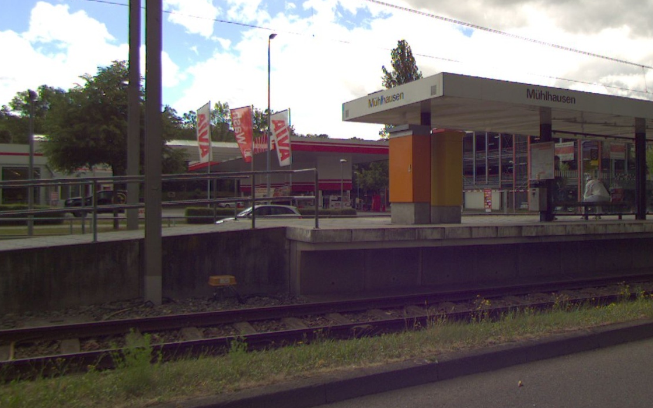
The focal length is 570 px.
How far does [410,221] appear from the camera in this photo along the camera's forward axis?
1016 cm

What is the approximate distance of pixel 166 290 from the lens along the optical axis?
29.5 feet

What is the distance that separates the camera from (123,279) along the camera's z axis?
343 inches

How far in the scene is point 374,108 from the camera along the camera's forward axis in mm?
12606

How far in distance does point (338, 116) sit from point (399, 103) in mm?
2292

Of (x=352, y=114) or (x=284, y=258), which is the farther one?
(x=352, y=114)

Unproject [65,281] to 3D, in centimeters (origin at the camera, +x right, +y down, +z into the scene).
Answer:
(-364, 104, 839)

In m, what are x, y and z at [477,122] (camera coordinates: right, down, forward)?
(3.91, -2.02, 14.59)

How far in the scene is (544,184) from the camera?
14085 mm

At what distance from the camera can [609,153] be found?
2450 inches

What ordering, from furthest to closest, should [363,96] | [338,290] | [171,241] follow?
[363,96]
[338,290]
[171,241]

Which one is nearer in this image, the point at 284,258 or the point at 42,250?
the point at 42,250

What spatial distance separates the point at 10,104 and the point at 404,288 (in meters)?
75.6

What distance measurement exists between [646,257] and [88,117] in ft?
77.2

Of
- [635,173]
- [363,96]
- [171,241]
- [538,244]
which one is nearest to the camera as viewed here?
[171,241]

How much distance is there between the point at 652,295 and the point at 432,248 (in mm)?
3921

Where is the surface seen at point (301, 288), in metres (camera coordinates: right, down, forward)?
(-0.38, 1.31, 9.45)

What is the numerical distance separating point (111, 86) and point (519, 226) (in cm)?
2212

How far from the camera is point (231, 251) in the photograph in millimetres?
9418

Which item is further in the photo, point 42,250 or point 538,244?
point 538,244

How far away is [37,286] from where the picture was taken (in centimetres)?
823

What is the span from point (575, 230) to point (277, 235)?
614cm

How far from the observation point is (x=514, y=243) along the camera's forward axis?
11490 mm
